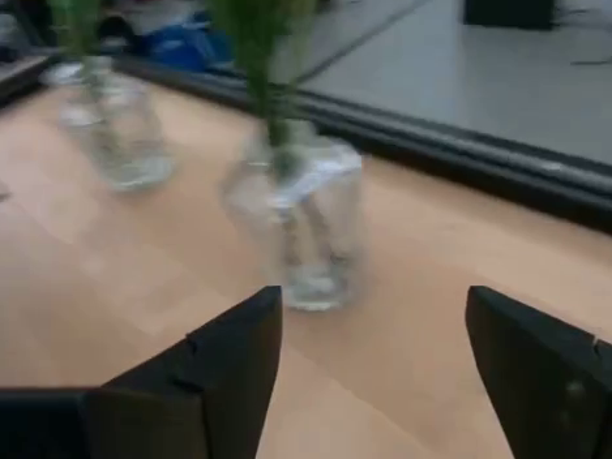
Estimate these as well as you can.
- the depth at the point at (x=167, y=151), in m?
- Around 0.409 m
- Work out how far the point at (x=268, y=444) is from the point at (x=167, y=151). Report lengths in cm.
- Around 29.5 cm
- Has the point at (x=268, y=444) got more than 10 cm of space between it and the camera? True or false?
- True
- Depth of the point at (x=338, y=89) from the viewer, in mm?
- Around 2280 mm
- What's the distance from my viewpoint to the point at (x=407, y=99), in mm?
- Around 2026 mm
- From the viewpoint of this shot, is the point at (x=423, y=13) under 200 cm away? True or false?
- False
